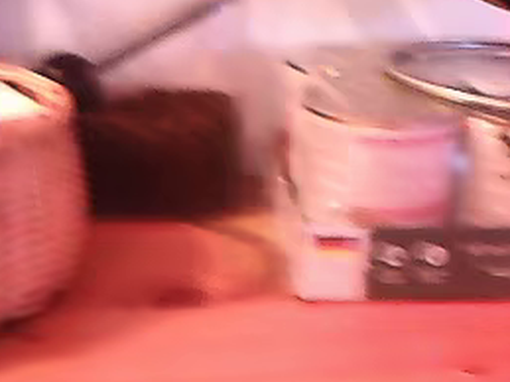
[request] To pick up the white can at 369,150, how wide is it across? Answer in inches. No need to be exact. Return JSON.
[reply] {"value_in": 4}
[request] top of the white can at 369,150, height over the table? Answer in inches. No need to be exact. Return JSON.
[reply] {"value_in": 5}
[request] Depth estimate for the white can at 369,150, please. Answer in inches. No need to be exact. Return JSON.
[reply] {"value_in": 21}
